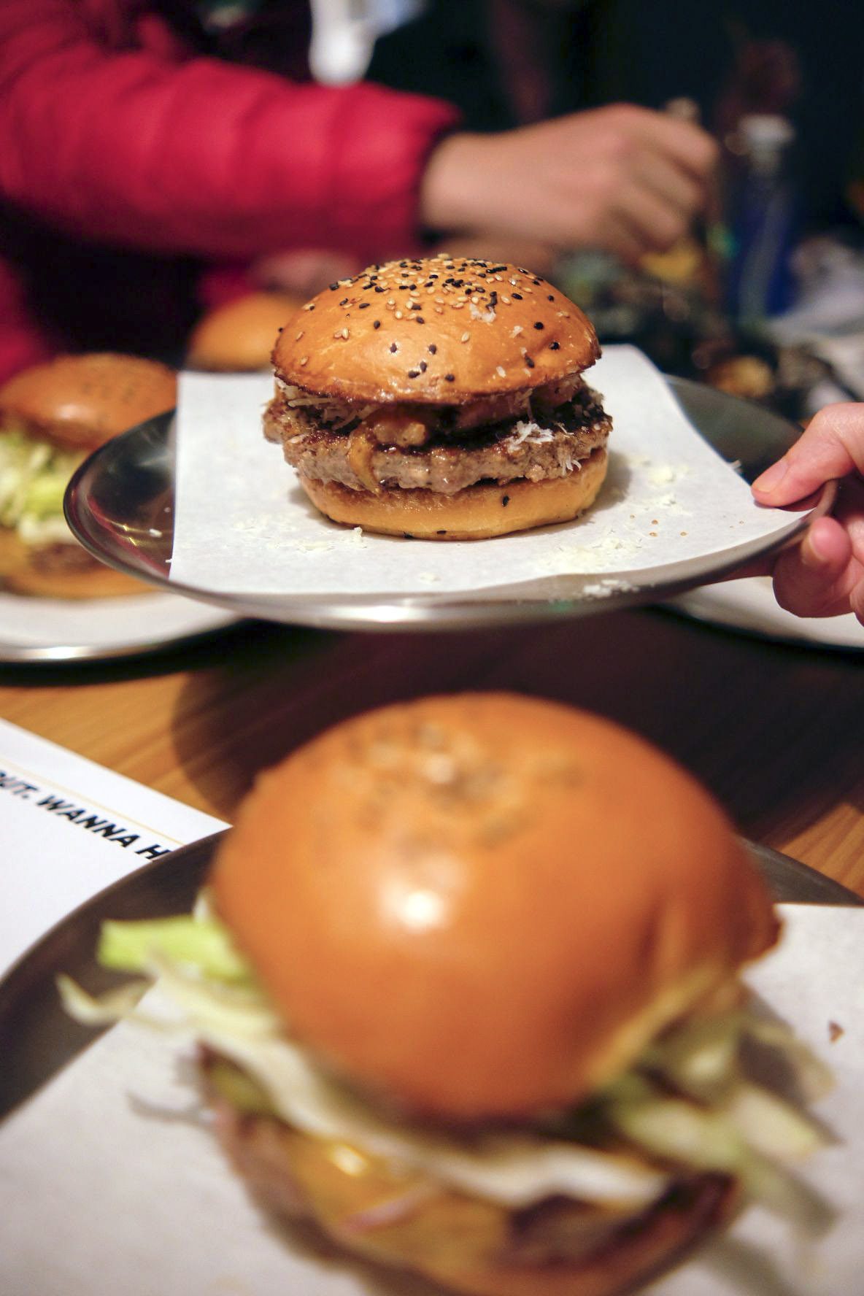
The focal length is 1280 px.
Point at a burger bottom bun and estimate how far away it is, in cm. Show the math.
Location: (463, 506)
Edges: (320, 511), (598, 492)
Size in the image = √((598 - 320)² + (511 - 492)²) = 279 px
Physical size ≈ 8.5 cm
Distance from the camera = focal length × physical size / size in the image = 1280 × 8.5 / 279 = 39.0 cm
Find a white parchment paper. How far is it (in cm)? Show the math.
Location: (332, 559)
Edges: (176, 512), (793, 517)
Size in the image = √((793 - 176)² + (517 - 512)²) = 617 px
Physical size ≈ 19.2 cm
Distance from the camera = focal length × physical size / size in the image = 1280 × 19.2 / 617 = 39.8 cm
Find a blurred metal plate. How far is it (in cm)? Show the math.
Location: (143, 533)
Edges: (80, 538), (800, 517)
Size in the image = √((800 - 80)² + (538 - 517)²) = 720 px
Physical size ≈ 22.2 cm
Distance from the camera = focal length × physical size / size in the image = 1280 × 22.2 / 720 = 39.5 cm
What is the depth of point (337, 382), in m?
0.385
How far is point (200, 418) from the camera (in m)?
0.471
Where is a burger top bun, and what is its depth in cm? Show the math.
Location: (484, 900)
Edges: (213, 884), (772, 911)
Size in the image = √((772 - 213)² + (911 - 884)²) = 560 px
Physical size ≈ 10.9 cm
Distance from the camera = focal length × physical size / size in the image = 1280 × 10.9 / 560 = 24.9 cm
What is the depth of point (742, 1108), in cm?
26.2
